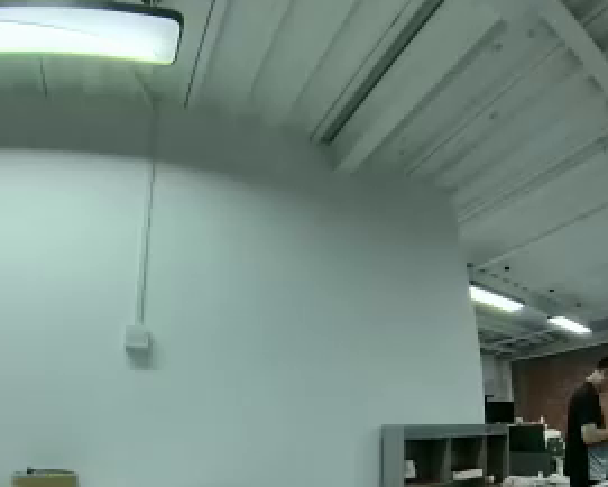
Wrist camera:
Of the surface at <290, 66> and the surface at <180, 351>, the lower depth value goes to the surface at <180, 351>.
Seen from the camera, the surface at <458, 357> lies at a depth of 1.9 m.
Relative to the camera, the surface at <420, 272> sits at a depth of 2.1 m.
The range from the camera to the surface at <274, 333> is 1.4 m.
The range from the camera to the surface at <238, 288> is 1.4 m.
